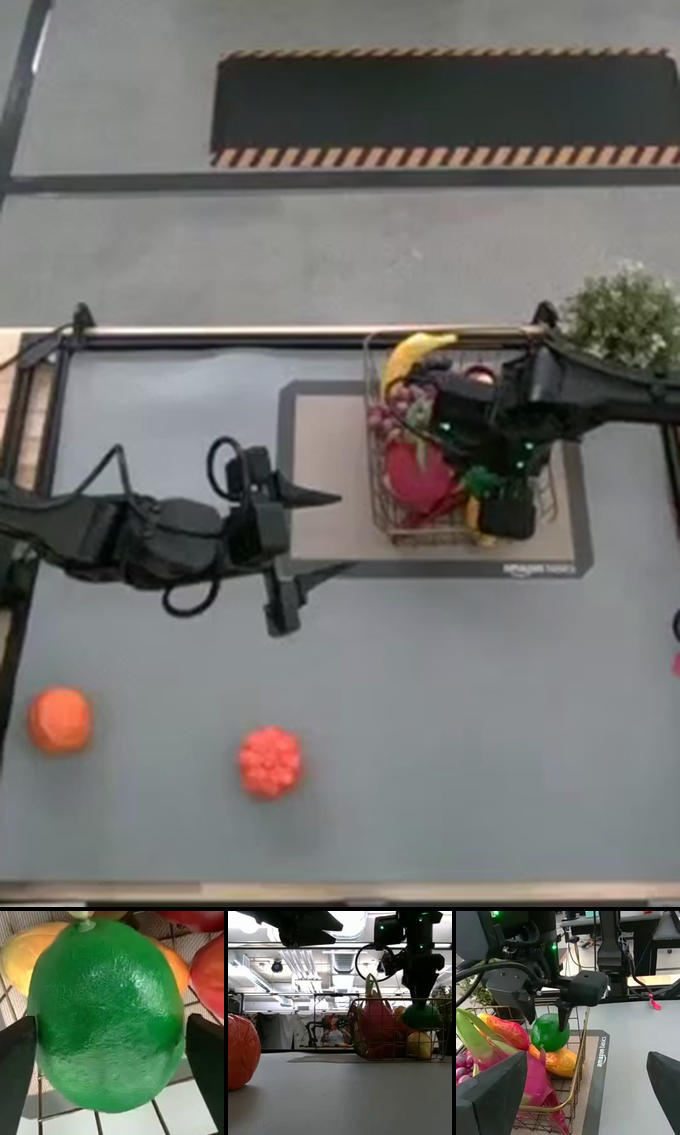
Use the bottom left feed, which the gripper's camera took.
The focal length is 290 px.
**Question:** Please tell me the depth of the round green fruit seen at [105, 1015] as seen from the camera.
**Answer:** 94 millimetres

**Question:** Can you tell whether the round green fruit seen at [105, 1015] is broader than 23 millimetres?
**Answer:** yes

